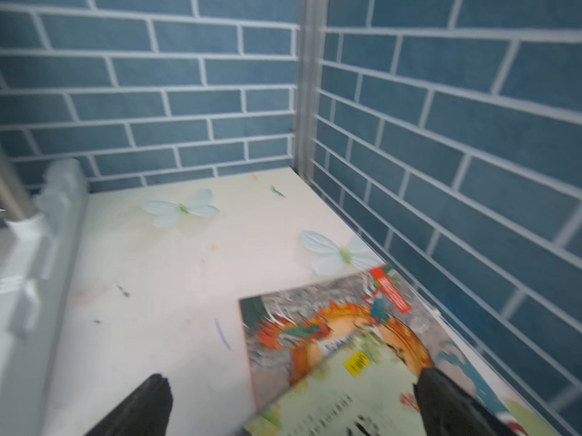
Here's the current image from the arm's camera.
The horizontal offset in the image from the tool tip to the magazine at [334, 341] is 41mm right.
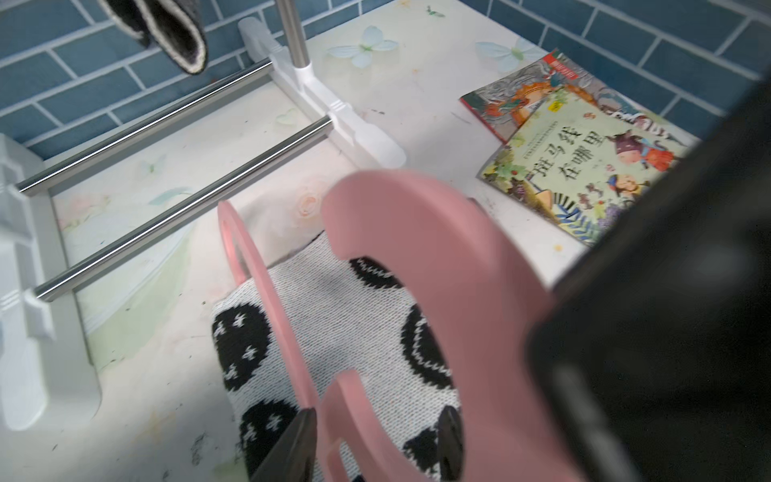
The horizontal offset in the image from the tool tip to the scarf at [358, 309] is 14mm left.
